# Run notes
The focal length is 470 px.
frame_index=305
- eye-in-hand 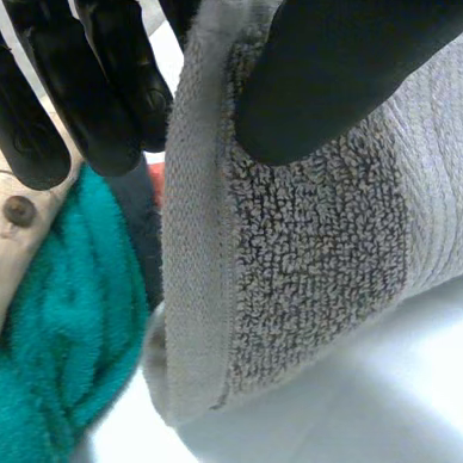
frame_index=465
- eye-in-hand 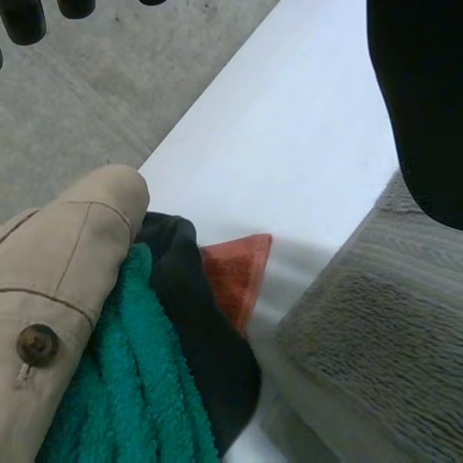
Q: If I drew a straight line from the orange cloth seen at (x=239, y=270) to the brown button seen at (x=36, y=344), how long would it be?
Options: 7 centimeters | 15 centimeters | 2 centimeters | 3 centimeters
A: 15 centimeters
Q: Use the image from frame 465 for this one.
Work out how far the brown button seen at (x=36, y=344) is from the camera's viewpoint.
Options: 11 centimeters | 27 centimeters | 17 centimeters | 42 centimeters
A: 17 centimeters
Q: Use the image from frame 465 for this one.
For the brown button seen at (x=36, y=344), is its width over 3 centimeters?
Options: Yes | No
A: No
